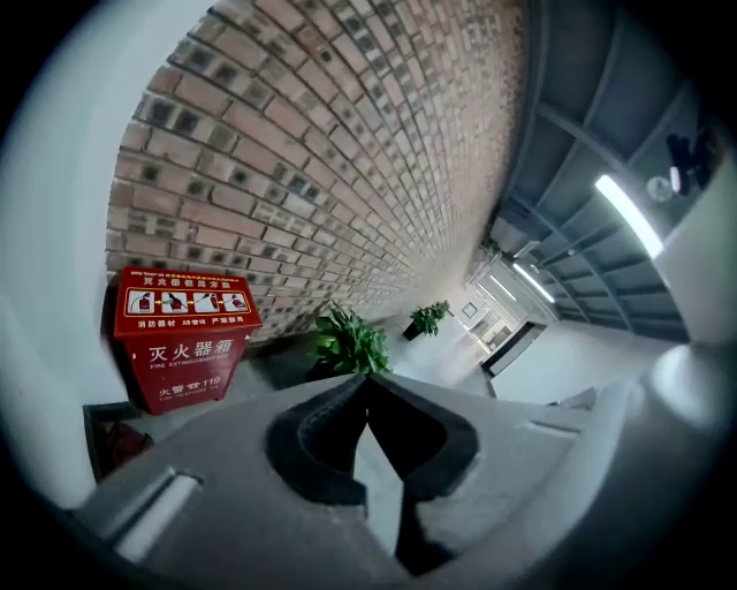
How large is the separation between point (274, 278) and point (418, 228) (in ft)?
3.199

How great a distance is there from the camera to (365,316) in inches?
72.03

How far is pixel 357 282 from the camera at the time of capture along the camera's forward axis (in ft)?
3.775

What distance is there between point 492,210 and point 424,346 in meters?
2.591

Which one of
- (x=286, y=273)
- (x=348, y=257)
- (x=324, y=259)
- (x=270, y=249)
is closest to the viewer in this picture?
(x=270, y=249)

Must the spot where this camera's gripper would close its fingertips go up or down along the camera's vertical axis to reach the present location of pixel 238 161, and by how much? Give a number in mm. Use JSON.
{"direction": "up", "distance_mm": 357}

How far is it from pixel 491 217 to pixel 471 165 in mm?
2331

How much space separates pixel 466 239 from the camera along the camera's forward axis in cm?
250.4

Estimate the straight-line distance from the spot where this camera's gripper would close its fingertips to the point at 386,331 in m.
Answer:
2.435

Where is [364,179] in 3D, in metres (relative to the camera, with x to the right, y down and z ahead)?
(-0.011, -0.416, 0.584)

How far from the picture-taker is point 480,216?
2106 mm

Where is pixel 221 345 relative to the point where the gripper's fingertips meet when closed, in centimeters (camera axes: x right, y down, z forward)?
(-42.1, 10.0, 29.0)

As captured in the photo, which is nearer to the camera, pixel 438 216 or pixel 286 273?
pixel 286 273

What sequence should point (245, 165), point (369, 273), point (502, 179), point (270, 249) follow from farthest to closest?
point (502, 179) → point (369, 273) → point (270, 249) → point (245, 165)

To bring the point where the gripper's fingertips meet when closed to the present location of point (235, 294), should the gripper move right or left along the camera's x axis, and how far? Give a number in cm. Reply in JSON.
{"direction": "left", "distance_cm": 40.0}

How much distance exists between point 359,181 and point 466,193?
1190 mm

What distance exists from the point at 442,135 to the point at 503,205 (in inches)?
99.39

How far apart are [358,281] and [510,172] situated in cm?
239.3

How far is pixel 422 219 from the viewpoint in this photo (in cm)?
109.6

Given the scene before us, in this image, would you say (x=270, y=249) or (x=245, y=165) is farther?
(x=270, y=249)

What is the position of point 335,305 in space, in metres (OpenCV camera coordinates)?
(-0.218, 0.102, 1.188)

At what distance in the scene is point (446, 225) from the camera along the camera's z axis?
1472mm

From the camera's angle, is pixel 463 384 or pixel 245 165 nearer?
pixel 245 165

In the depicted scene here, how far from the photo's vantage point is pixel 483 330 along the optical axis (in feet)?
17.105

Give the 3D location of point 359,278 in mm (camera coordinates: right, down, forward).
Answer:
(-49, -84, 1126)

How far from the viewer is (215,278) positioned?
0.426m

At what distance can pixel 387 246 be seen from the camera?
105.6 centimetres
